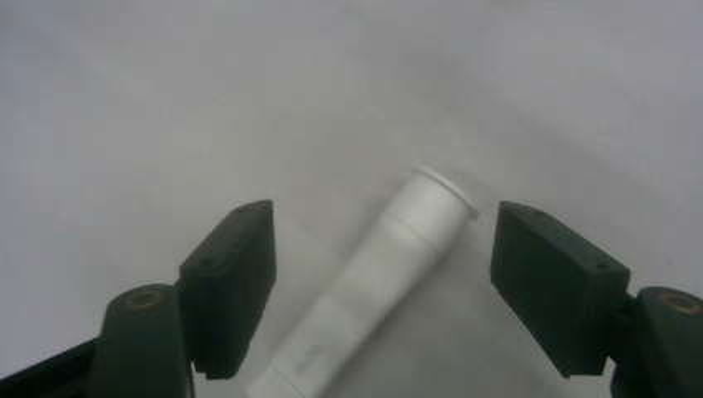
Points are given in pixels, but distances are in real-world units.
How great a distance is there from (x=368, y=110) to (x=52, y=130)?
13.9cm

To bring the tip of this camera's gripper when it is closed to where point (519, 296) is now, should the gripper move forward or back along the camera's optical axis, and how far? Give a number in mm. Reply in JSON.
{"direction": "back", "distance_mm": 26}

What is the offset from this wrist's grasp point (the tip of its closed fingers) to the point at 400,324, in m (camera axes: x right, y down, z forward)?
(0.009, 0.038, 0.015)

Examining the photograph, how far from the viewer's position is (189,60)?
0.157 meters

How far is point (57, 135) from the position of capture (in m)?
0.157

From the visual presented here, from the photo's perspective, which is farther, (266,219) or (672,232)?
(672,232)

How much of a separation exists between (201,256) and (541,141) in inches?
4.83

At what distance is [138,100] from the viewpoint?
156 mm

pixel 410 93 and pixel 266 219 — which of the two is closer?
pixel 266 219

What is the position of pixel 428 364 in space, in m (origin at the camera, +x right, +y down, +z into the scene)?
(0.027, 0.057, 0.123)

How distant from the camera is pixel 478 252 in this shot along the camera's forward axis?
12.9 cm

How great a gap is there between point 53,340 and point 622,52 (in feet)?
0.807

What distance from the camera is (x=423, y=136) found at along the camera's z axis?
0.139 m

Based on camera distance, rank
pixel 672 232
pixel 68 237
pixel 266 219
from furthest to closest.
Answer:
pixel 68 237, pixel 672 232, pixel 266 219

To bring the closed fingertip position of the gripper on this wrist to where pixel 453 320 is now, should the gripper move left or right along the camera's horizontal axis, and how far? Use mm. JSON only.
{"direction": "right", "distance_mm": 27}

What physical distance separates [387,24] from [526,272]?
0.115 metres

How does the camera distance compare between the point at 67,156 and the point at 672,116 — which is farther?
the point at 67,156

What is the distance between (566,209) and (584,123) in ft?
0.111

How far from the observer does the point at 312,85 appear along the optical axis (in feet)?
0.486

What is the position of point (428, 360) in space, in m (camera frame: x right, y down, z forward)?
(0.027, 0.056, 0.124)

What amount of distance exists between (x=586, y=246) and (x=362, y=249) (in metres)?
0.060

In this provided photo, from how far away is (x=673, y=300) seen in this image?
0.204 feet

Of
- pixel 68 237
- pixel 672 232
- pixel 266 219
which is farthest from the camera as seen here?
pixel 68 237

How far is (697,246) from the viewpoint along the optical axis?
12.1 cm

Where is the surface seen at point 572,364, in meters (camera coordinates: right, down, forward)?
(0.044, 0.033, 0.071)

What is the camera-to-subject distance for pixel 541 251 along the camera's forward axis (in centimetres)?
7.8

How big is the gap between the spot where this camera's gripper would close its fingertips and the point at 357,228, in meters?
0.024
